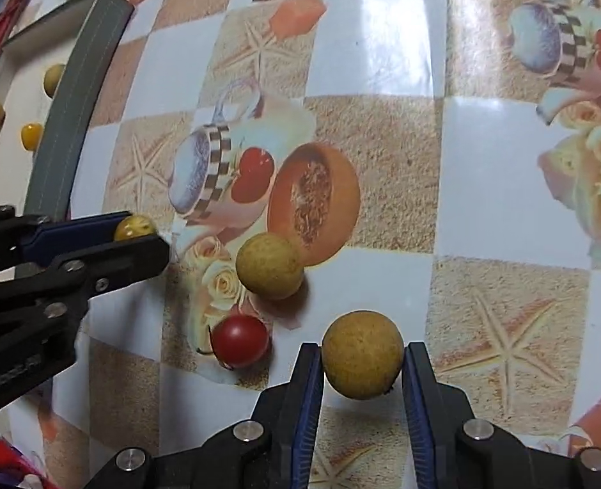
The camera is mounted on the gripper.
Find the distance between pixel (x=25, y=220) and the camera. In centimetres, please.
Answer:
14.6 cm or so.
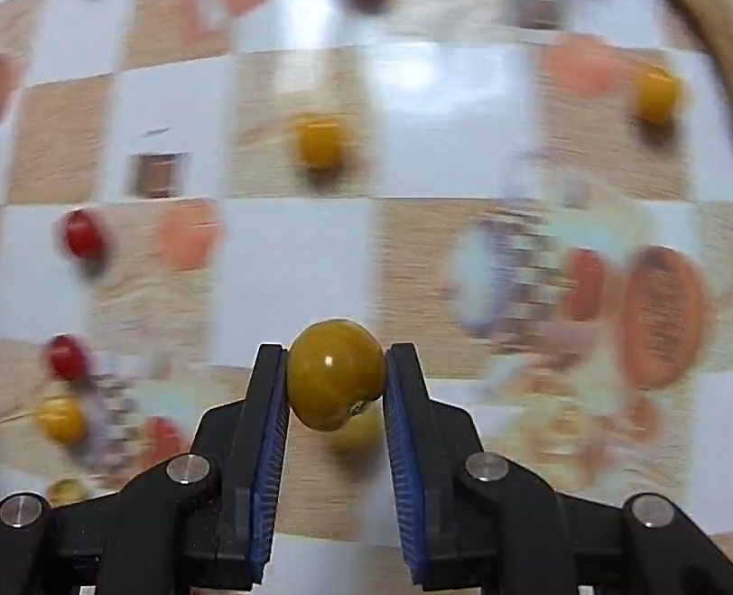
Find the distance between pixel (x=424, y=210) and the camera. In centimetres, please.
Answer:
20.3 cm or so.
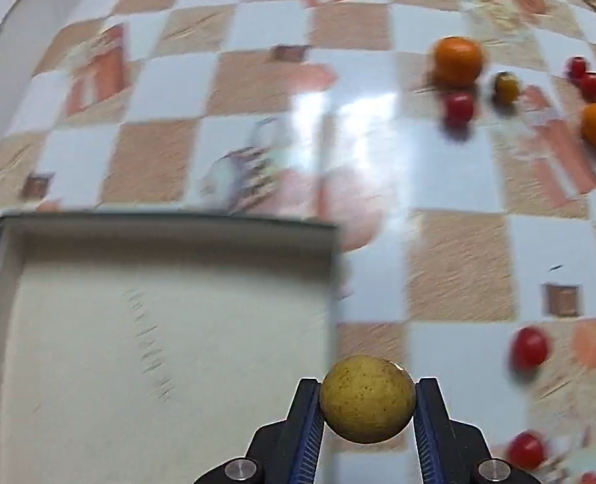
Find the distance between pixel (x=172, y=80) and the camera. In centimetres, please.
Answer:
28.3 cm or so.
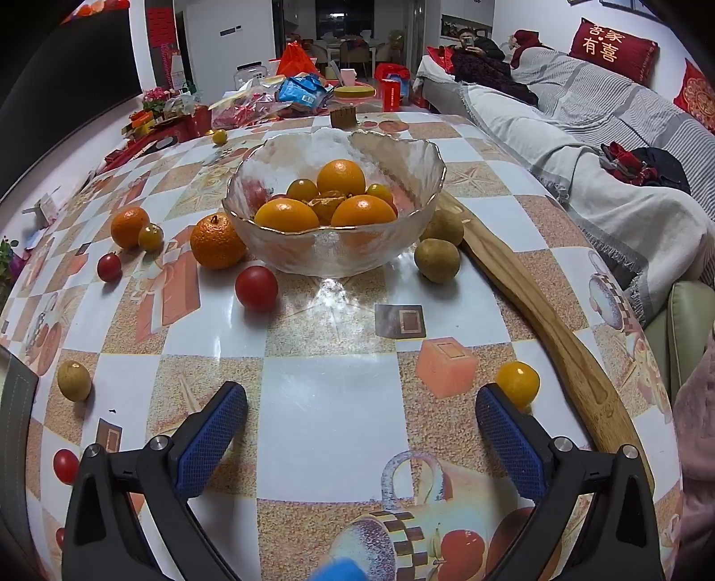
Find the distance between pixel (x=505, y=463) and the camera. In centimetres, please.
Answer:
7.4 cm or so.
